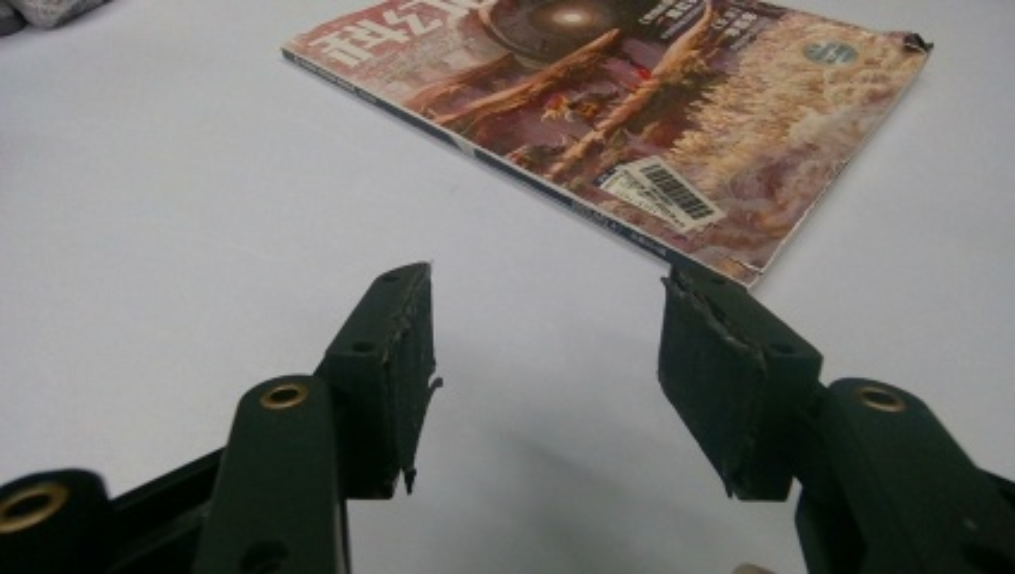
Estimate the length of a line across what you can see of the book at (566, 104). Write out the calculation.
Real size ≈ 26.5 cm
Endpoints: (286, 45), (846, 163)
Size in the image = √((846 − 286)² + (163 − 45)²) = 572 px
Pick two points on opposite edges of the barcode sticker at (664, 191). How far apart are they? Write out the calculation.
Real size ≈ 4.0 cm
Endpoints: (618, 167), (716, 219)
Size in the image = √((716 − 618)² + (219 − 167)²) = 111 px
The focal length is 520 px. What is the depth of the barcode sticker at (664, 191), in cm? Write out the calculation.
Depth = focal length × real size / size in the image = 520 × 4.0 / 111 = 18.7 cm
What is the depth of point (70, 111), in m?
0.24
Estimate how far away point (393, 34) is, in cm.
27.3
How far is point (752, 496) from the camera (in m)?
0.08
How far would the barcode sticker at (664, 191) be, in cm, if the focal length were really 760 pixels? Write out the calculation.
Depth = focal length × real size / size in the image = 760 × 4.0 / 111 = 27.4 cm
